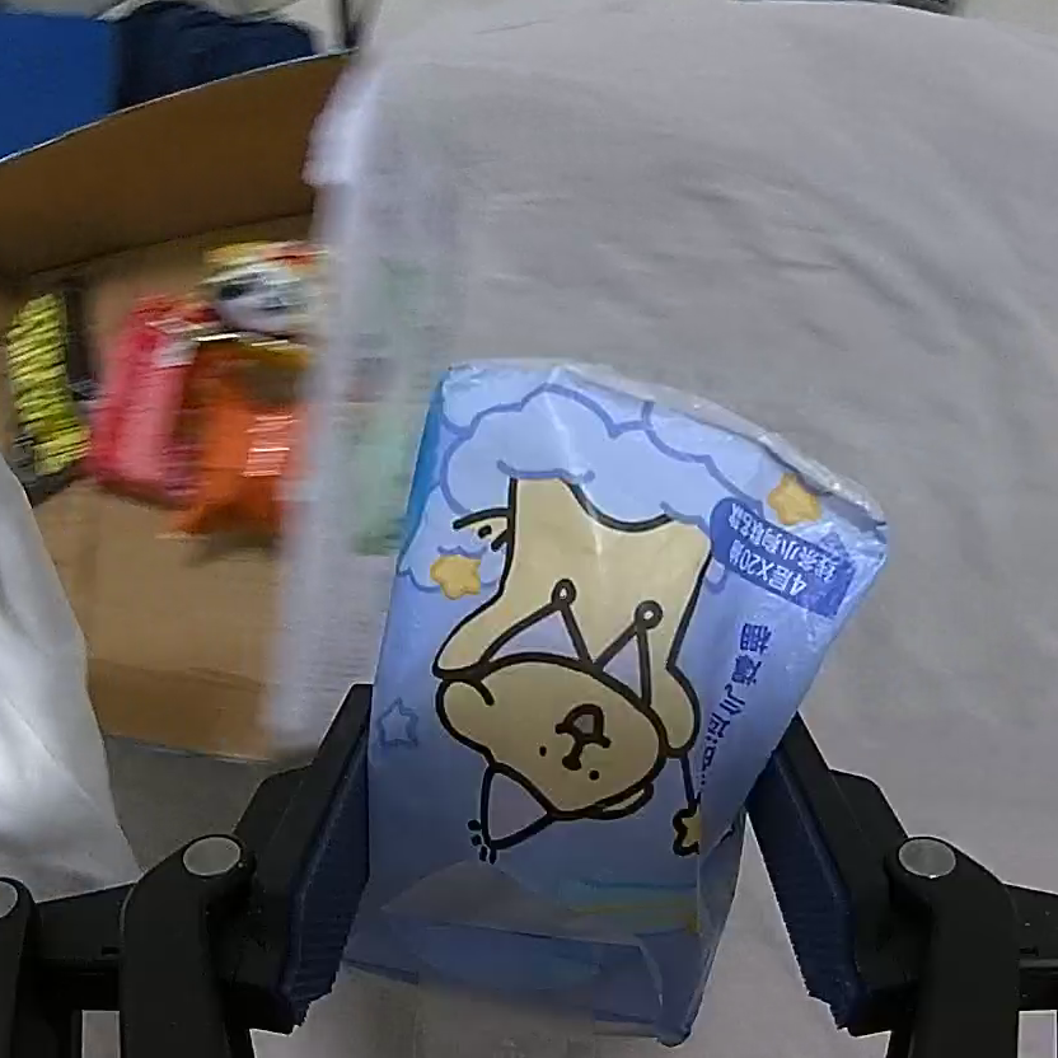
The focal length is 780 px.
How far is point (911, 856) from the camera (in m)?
0.07
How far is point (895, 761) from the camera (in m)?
0.27
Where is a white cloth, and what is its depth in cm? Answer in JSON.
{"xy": [1000, 272], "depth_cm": 29.0}
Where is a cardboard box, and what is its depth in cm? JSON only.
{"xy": [123, 204], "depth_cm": 34.3}
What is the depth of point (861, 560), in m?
0.10
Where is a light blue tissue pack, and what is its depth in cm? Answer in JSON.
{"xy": [625, 583], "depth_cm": 8.8}
